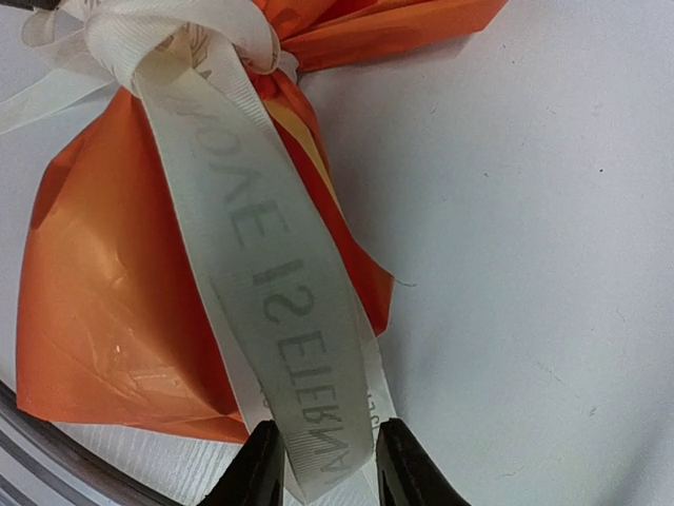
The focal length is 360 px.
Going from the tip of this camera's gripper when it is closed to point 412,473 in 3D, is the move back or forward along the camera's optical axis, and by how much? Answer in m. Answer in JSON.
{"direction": "back", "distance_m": 0.028}

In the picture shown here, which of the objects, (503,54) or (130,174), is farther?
(503,54)

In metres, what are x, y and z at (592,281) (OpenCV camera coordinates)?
(0.158, 0.017, 0.179)

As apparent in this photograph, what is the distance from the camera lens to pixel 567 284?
17.7cm

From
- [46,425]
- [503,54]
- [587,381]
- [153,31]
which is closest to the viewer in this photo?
[153,31]

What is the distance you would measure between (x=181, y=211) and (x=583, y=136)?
0.799 feet

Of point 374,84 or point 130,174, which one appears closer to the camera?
point 130,174

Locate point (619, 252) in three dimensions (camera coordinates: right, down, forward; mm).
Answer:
(189, -1, 185)

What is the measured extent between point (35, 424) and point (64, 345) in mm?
113

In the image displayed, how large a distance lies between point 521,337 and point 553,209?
7.6 cm

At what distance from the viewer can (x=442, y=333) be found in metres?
0.165

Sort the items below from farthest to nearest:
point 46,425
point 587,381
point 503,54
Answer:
point 503,54
point 587,381
point 46,425

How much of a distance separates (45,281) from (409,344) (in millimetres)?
146

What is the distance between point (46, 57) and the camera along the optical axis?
6.13 inches

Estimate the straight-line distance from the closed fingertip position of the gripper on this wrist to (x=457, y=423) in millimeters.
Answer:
97

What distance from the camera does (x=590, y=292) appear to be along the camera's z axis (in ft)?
0.584

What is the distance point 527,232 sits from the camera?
6.97 inches

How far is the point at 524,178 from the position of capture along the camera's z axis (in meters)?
0.181

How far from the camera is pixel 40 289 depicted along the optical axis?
78mm

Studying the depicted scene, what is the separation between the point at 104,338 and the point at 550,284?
0.204 meters

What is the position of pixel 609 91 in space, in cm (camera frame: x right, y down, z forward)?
(21.7, -12.6, 20.3)

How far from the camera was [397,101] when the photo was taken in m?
0.178

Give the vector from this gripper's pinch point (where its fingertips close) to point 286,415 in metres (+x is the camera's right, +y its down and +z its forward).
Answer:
(-0.013, -0.011, -0.010)

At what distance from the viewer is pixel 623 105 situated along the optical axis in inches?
8.02

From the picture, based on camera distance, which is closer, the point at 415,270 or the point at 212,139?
the point at 212,139

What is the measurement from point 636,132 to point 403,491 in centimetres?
30.0

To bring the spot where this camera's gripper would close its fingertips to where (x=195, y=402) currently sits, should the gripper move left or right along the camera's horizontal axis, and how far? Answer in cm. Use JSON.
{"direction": "left", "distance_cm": 3.7}
